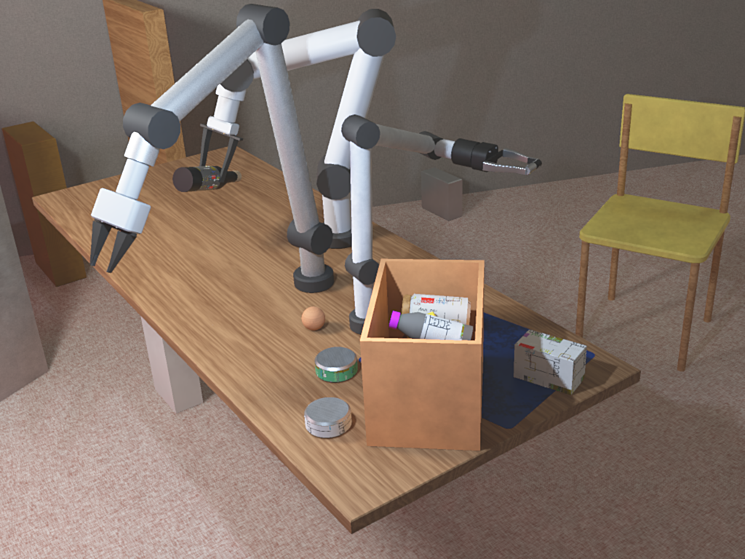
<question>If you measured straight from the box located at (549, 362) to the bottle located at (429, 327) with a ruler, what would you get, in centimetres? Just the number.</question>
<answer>29</answer>
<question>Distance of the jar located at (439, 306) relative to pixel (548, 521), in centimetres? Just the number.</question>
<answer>116</answer>
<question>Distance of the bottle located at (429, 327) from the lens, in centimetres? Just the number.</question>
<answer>154</answer>
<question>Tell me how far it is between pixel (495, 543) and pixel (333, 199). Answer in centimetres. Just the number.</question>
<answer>107</answer>
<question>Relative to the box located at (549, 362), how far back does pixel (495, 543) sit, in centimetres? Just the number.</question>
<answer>81</answer>
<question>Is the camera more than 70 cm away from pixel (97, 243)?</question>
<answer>yep</answer>
